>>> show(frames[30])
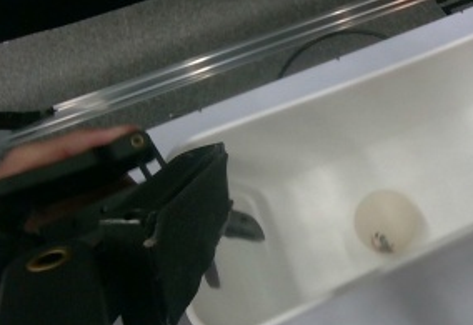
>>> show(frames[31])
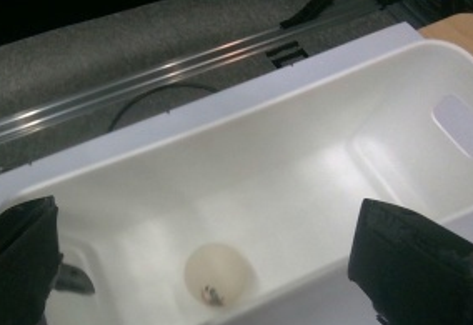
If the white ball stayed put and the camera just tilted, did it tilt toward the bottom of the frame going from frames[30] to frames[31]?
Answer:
no
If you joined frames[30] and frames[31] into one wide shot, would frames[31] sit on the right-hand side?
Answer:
yes
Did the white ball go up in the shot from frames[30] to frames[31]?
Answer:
no
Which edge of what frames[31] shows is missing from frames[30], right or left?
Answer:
right
